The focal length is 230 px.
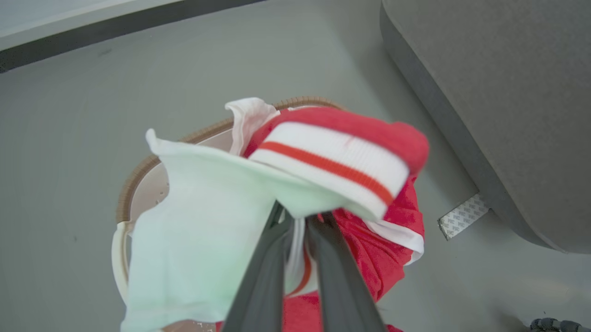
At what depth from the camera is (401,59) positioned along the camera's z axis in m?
0.438

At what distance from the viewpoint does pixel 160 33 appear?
1.537 feet

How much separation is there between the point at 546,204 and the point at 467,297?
0.210 m

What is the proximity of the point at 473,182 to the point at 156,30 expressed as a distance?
2.446 ft

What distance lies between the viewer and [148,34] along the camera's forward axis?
0.464 m

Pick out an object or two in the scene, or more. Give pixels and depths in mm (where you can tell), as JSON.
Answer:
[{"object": "clothing", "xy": [332, 156]}, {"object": "basket", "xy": [133, 177], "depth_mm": 233}, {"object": "patterned tape strip", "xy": [462, 215], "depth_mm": 436}]

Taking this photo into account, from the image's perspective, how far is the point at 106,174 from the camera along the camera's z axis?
37.6cm

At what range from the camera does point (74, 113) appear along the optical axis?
398mm

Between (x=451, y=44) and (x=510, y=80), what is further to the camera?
(x=451, y=44)

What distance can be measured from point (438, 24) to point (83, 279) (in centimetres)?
67.0

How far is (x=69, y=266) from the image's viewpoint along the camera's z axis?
330 mm

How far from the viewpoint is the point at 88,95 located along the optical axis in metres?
0.410

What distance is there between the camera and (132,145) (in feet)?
1.298

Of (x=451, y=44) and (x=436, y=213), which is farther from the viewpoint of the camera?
(x=436, y=213)

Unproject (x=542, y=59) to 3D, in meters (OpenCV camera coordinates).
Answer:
(0.286, -0.136, 0.243)

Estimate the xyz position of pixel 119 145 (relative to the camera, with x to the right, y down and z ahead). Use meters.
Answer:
(-0.316, -0.056, 0.393)

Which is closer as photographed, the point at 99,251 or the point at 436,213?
the point at 99,251

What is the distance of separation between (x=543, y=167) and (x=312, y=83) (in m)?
0.399
